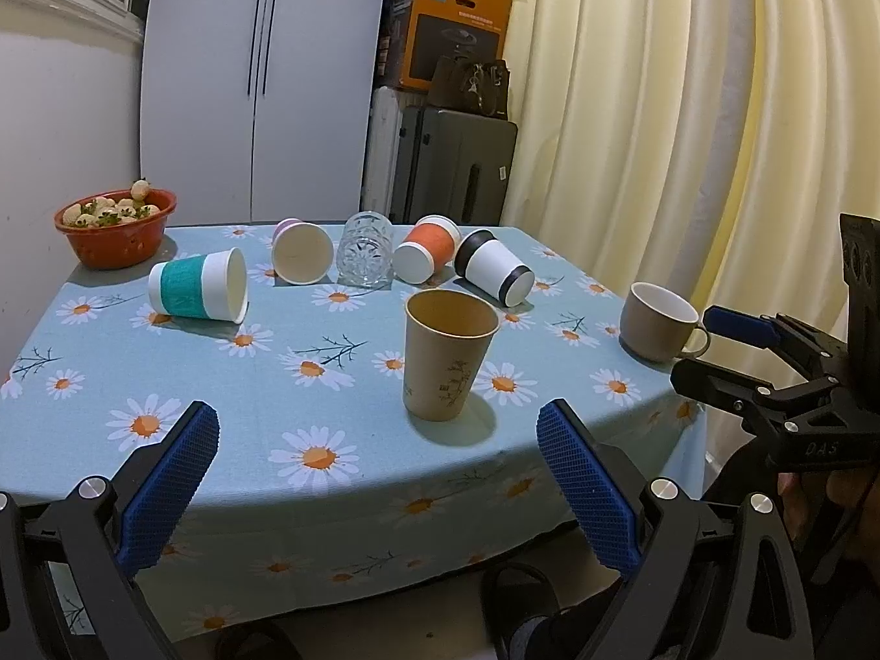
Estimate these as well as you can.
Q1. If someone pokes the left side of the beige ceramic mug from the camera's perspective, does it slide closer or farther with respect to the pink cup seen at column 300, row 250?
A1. farther

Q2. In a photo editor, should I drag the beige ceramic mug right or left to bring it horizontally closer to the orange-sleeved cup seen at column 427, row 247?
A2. left

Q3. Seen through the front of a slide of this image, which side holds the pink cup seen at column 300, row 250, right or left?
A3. left

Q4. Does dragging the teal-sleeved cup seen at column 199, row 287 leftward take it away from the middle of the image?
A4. yes

